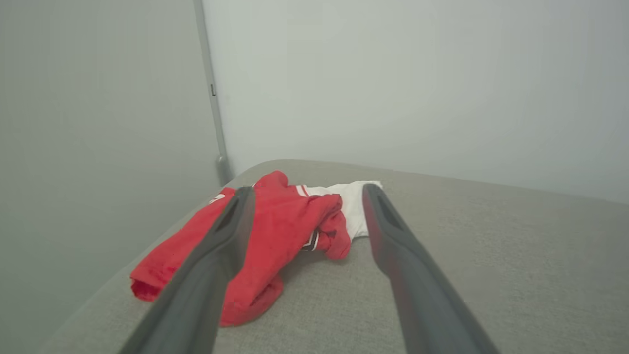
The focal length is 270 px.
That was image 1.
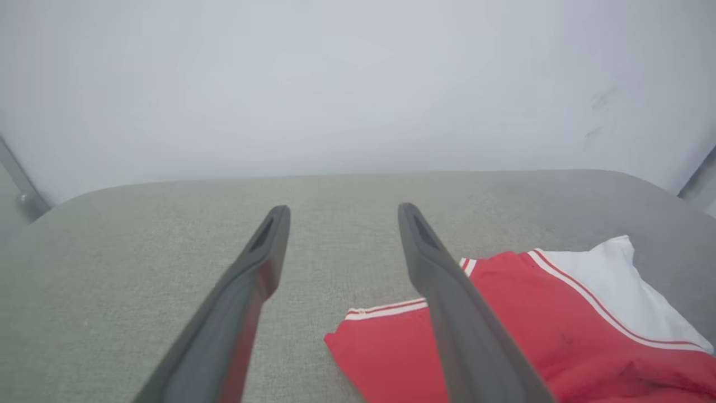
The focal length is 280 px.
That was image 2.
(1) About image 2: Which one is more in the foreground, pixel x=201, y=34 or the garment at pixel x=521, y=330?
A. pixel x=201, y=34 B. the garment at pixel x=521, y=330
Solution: B
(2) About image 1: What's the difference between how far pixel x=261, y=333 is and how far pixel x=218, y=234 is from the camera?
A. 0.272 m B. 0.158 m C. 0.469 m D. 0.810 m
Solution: B
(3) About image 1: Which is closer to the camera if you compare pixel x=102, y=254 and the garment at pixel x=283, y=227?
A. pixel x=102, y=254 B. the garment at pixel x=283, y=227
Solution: B
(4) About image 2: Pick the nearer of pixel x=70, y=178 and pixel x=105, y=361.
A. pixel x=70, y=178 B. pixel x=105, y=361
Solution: B
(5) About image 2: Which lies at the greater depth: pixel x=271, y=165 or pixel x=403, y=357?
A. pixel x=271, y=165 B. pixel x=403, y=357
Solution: A
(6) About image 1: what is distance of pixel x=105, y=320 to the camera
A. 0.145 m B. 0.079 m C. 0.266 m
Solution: C
